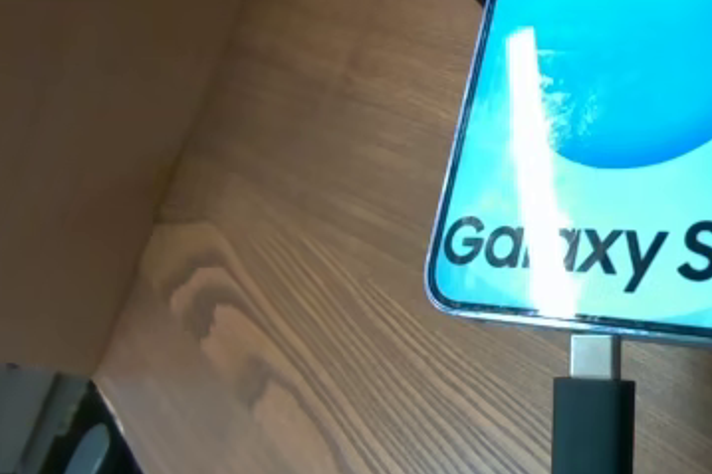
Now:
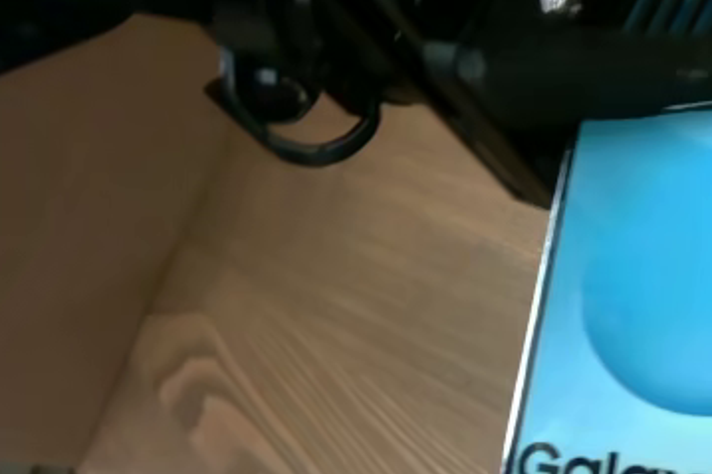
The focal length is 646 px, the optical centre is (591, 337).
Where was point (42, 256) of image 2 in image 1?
[45, 159]
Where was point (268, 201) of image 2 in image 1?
[274, 105]
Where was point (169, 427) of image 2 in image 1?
[181, 335]
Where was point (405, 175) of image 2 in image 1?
[414, 76]
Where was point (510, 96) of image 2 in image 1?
moved
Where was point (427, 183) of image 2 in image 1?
[437, 84]
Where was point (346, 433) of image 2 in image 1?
[356, 339]
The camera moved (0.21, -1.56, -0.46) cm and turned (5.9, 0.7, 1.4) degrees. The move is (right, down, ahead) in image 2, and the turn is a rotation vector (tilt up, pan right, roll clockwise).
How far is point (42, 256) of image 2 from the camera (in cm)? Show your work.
Same point in image 1: (45, 159)
Lens distortion: too large to triangulate
Depth ≈ 62.3 cm
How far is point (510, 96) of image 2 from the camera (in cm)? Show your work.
Same point in image 1: it moved, so can't triangulate
Depth ≈ 13.3 cm
